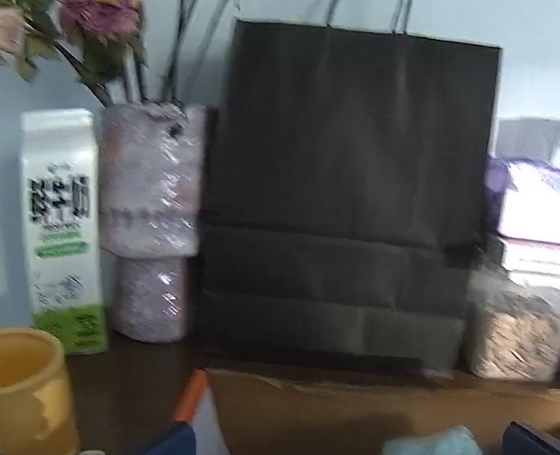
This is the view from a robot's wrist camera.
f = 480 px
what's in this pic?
A dark paper bag stands on a brown surface with a milk carton, a vase of flowers, a yellow mug and some packaged items around it, with an open cardboard box in front.
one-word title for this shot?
Clutter
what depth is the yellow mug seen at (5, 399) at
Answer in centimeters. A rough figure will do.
23 cm
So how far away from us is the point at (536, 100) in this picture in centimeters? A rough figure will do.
50 cm
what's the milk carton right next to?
the wrapped flower vase
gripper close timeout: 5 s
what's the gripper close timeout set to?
The gripper close timeout is 5 s.
